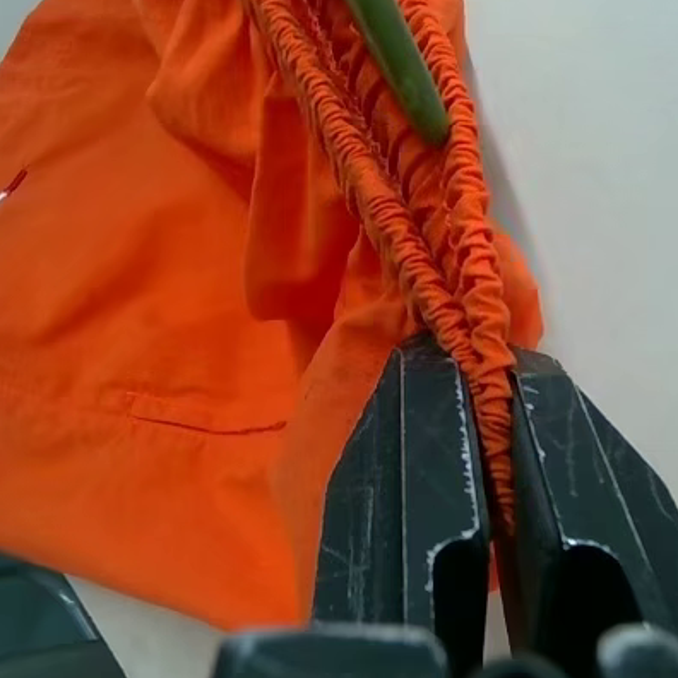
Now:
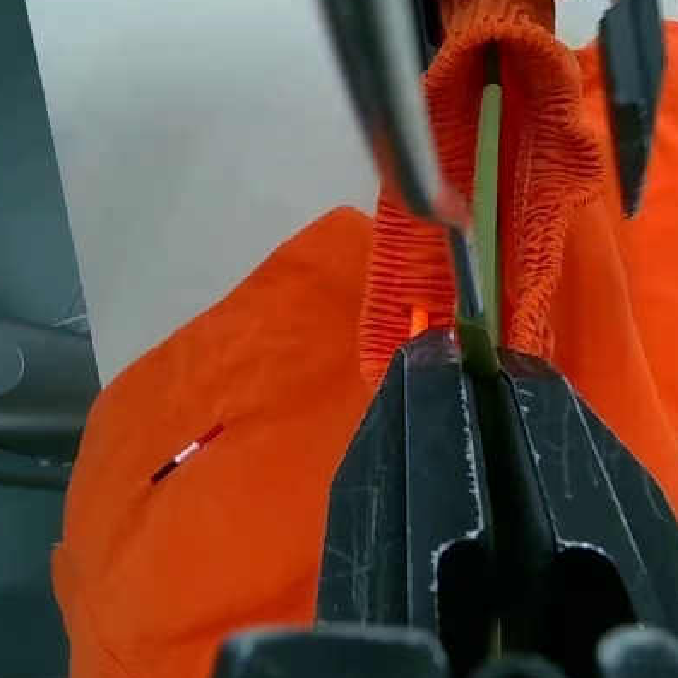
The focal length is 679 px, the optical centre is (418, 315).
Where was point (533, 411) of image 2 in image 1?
on the gripper
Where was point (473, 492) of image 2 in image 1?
on the gripper
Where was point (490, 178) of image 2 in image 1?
moved
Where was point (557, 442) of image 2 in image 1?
on the gripper
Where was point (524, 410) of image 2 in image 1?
on the gripper
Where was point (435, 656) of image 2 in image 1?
on the gripper
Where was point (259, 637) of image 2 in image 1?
on the gripper
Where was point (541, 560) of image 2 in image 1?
on the gripper
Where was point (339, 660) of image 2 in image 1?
on the gripper
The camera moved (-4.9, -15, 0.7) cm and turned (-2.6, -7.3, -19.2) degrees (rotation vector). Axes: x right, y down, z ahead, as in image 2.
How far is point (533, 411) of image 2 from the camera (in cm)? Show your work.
Match in image 1: it moves with the camera, so can't triangulate
Depth by eye ≈ 7.1 cm
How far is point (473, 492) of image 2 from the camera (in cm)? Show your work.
Match in image 1: it moves with the camera, so can't triangulate
Depth by eye ≈ 6.1 cm
